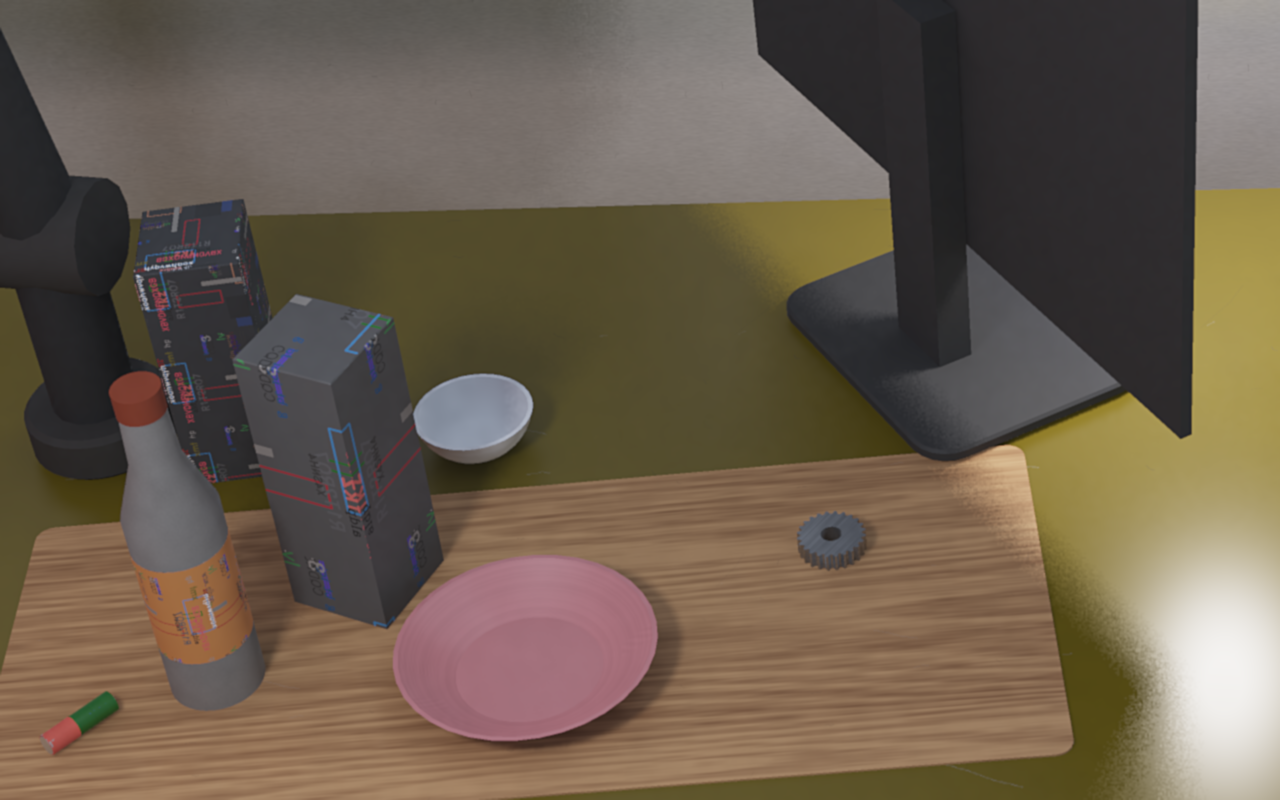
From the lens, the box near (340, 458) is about 1.65 m away.
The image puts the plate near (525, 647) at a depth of 1.71 m.
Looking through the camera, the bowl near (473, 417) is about 1.89 m away.
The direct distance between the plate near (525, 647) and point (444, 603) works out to 0.06 m.
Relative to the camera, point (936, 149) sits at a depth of 1.76 m.
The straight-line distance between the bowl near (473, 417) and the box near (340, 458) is 0.25 m.
